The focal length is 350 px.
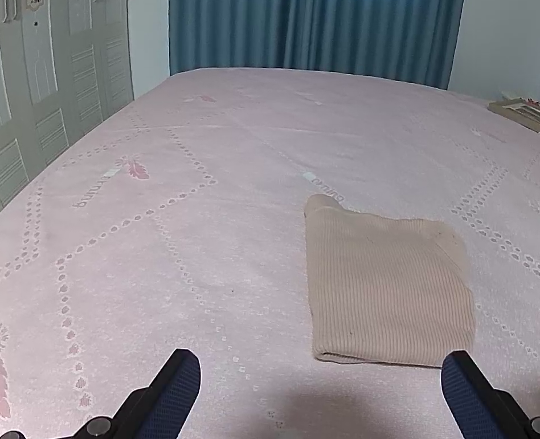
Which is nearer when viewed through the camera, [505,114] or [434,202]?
[434,202]

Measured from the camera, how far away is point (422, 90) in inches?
58.78

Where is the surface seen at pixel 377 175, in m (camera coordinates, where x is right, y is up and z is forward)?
(0.232, 0.098, 0.737)

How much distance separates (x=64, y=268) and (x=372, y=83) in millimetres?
1430

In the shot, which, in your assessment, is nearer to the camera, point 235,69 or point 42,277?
point 42,277

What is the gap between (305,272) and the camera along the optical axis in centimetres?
48.7

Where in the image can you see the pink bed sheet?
(167, 264)

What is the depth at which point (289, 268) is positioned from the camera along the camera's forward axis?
495mm

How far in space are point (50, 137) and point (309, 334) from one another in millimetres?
1859

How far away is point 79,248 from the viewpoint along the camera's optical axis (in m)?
0.541

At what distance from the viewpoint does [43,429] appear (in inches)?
11.20

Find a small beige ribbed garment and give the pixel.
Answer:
(387, 289)

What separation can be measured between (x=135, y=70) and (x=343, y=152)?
2.166 meters

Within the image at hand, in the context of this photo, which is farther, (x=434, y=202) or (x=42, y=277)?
(x=434, y=202)

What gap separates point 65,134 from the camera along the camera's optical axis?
1.742 m

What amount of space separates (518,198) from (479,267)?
34.4cm

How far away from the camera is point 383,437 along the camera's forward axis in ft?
0.935

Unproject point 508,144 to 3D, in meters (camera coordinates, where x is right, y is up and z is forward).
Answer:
(0.816, 0.290, 1.004)

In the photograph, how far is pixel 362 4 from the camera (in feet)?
6.063
